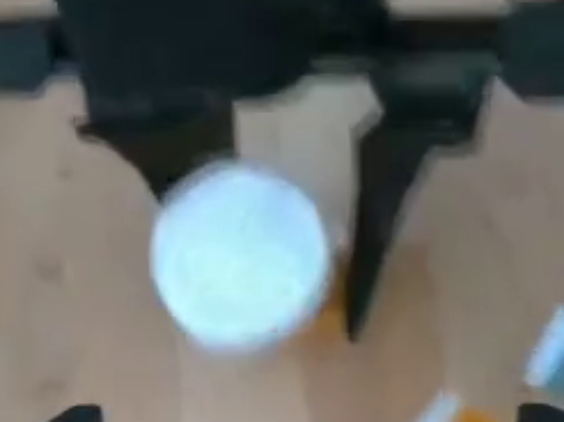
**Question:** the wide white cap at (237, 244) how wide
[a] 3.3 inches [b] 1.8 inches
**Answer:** b

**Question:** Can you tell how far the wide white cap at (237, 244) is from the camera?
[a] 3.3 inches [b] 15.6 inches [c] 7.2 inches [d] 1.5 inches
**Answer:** c

